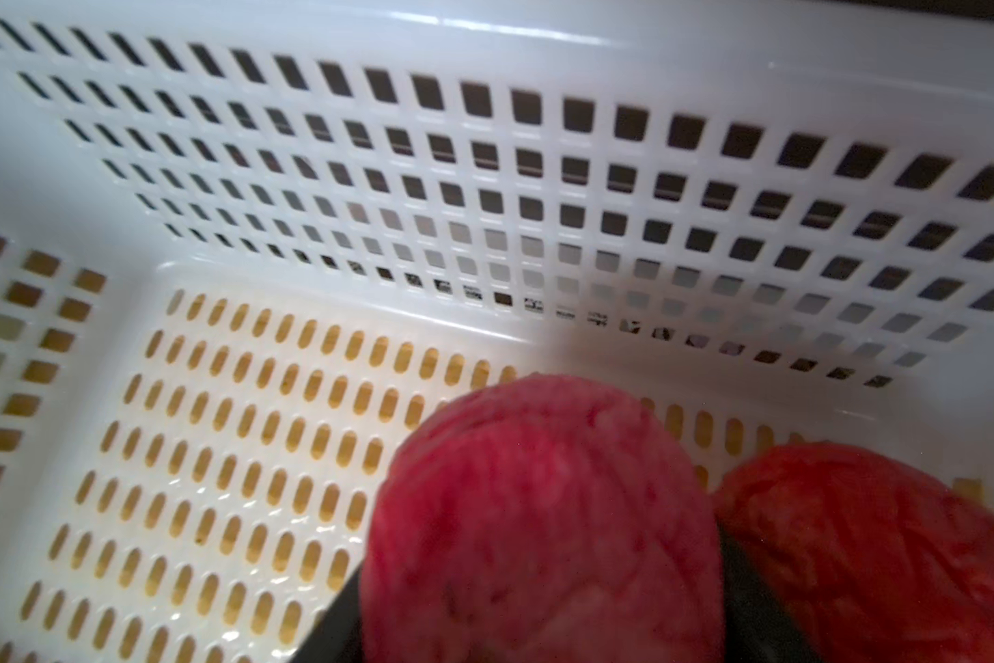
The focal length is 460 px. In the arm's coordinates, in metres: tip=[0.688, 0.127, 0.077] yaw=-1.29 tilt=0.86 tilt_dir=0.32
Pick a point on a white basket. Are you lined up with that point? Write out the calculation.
White basket: at (835, 222)
Going straight down, the gripper lands at: (545, 522)
Offset right in the picture: about 0.061 m
Offset up in the picture: about 0.055 m
Picture right, in the arm's axes = (cos(yaw), sin(yaw)) = (cos(-1.29), sin(-1.29)) = (0.277, -0.961)
Picture up, in the arm's axes = (-sin(yaw), cos(yaw)) = (0.961, 0.277)
Move = offset right * picture right + offset up * picture up = 0.061 * (0.277, -0.961) + 0.055 * (0.961, 0.277) = (0.070, -0.043) m
New position = tip + move = (0.688, 0.127) + (0.070, -0.043) = (0.758, 0.084) m
Distance to move = sqrt(0.070^2 + (-0.043)^2) = 0.082 m
Lined up (within 0.02 m)? 0.082 >= 0.02, so no
